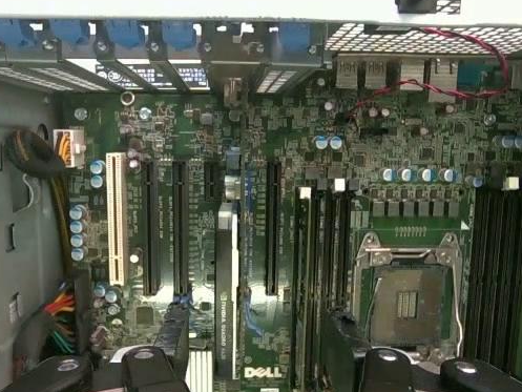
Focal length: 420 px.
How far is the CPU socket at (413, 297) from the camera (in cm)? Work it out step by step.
Actual size ≈ 7.5 cm
Opposite edges: (352, 296), (458, 298)
Size in the image = √((458 − 352)² + (298 − 296)²) = 106 px
Distance = focal length × actual size / size in the image = 420 × 7.5 / 106 = 29.7 cm
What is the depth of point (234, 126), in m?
0.272
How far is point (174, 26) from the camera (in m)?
0.145
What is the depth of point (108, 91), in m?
0.262
